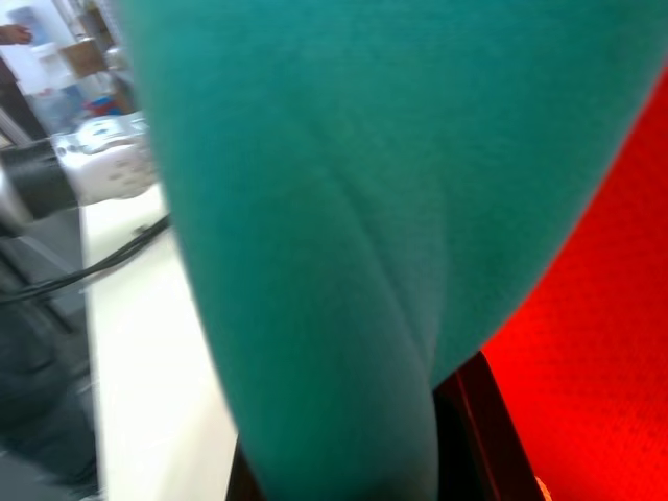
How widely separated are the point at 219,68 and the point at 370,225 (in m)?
0.029

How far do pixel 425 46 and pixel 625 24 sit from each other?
28 millimetres

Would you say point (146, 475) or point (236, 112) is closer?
point (236, 112)

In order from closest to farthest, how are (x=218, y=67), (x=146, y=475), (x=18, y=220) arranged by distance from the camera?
(x=218, y=67) → (x=146, y=475) → (x=18, y=220)

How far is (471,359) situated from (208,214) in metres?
0.048

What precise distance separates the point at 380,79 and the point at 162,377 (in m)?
0.244

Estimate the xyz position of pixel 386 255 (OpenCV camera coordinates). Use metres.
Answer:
(0.008, 0.001, 0.060)

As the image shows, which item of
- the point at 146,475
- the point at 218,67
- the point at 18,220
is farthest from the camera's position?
the point at 18,220

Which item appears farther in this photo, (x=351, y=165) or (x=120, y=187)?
(x=120, y=187)

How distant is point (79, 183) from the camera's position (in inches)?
11.74

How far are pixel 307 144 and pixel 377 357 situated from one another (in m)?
0.031

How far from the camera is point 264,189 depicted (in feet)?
0.187

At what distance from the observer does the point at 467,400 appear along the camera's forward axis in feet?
0.203

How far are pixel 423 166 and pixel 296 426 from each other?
0.134 ft

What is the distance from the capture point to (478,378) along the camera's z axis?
6.5 cm

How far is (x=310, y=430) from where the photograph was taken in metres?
0.058

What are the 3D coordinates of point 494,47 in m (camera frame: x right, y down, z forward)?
(0.022, -0.027, 0.055)

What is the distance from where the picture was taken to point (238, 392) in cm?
6.0

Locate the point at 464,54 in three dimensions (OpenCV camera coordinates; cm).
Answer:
(1.8, -2.6, 5.5)

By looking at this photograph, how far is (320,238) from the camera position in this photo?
5.7 cm

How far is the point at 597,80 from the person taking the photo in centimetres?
5.8

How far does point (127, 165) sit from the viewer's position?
12.19 inches

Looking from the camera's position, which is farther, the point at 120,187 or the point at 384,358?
the point at 120,187
